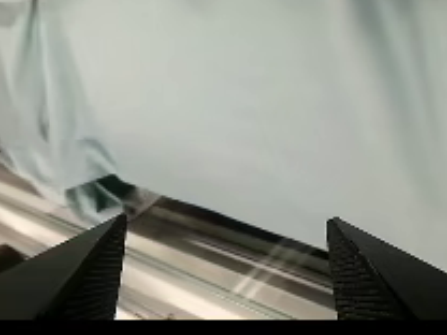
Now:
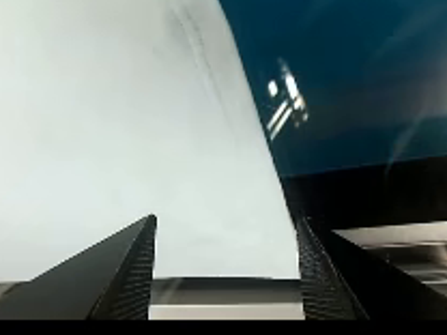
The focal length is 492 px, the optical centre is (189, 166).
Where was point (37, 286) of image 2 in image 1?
on the gripper
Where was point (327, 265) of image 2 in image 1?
on the gripper
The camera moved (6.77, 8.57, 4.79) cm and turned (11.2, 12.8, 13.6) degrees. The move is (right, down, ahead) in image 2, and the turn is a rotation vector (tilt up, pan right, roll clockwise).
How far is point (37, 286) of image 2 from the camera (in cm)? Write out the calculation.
Same point in image 1: it moves with the camera, so can't triangulate
Depth by eye ~ 11.7 cm
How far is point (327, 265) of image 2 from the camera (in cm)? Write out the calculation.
Same point in image 1: it moves with the camera, so can't triangulate
Depth by eye ~ 14.1 cm
